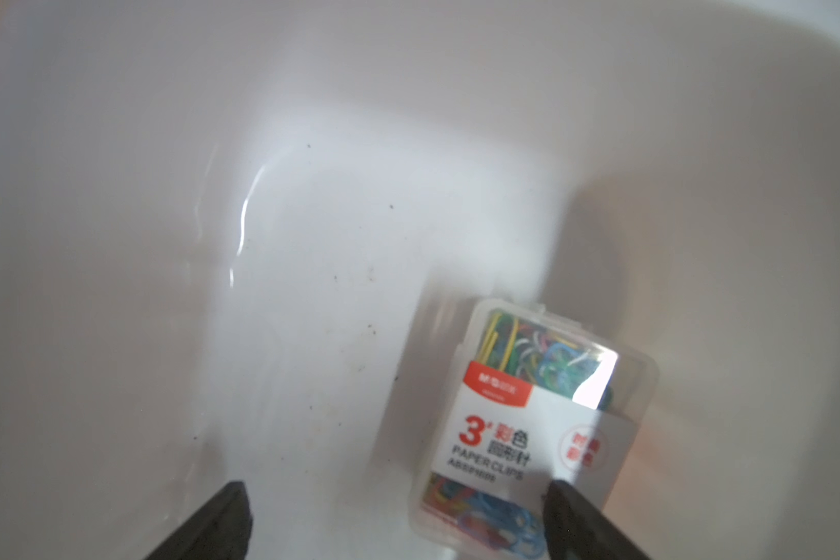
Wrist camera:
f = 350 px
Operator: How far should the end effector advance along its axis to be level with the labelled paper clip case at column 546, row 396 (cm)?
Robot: approximately 0.7 cm
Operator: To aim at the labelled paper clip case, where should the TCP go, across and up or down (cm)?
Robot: right by 4.0 cm, up by 2.8 cm
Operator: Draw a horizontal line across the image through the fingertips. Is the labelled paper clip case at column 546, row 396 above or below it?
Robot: above
